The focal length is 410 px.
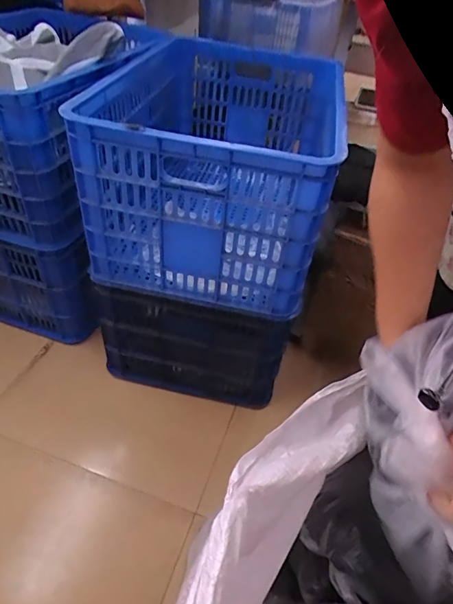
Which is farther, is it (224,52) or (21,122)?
(224,52)

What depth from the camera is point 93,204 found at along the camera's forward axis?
0.644m

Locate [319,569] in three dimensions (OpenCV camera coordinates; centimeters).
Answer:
(11.7, 33.6, 51.6)

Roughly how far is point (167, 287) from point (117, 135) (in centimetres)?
28.7

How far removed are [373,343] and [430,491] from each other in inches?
5.39

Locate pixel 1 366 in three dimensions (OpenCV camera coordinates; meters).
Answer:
(-0.758, 0.218, 1.379)

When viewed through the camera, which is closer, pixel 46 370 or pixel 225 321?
pixel 225 321

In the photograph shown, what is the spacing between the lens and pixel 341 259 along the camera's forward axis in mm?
896

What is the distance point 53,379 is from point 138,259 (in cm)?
43.2

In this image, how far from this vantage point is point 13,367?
54.96 inches

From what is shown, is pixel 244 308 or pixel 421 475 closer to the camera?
pixel 421 475

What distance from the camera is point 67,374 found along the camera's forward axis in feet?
3.228

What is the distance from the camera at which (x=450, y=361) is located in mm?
378

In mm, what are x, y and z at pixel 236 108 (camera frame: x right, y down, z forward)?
(26, -509, 1081)

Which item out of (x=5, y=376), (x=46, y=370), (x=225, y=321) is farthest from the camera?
(x=5, y=376)

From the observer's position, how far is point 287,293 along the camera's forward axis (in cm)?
71.2

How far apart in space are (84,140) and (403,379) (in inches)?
20.24

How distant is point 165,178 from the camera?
60.4 centimetres

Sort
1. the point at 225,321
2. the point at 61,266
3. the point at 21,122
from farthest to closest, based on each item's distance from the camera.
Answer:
the point at 61,266 > the point at 225,321 > the point at 21,122

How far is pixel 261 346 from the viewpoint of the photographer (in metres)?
0.790

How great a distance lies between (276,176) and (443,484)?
0.413 meters

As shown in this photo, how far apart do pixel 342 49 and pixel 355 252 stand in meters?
0.733

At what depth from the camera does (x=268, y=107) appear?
105.0 cm
